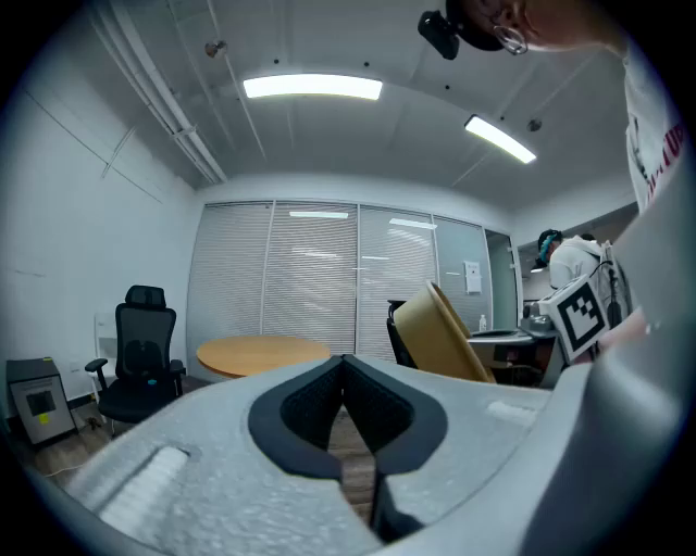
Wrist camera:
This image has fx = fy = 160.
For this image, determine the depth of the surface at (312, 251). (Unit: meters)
1.92
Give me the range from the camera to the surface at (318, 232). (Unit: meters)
1.96
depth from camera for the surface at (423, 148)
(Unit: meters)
2.22
